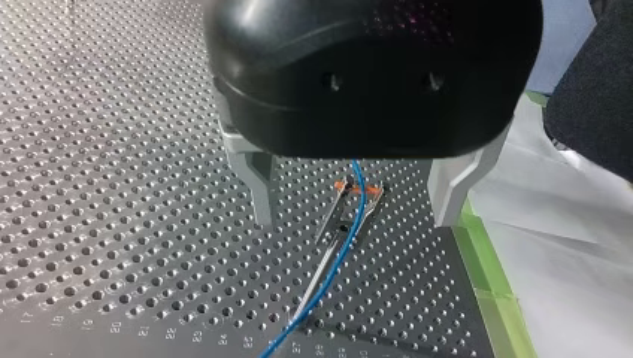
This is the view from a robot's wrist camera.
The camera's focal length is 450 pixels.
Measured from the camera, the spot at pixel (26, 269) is 35.2 cm away.
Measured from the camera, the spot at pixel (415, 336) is 41.9 cm away.
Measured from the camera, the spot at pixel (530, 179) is 72.0 cm away.
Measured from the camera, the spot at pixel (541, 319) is 48.5 cm away.
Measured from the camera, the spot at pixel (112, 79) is 55.4 cm away.
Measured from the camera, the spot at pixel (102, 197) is 42.4 cm away.
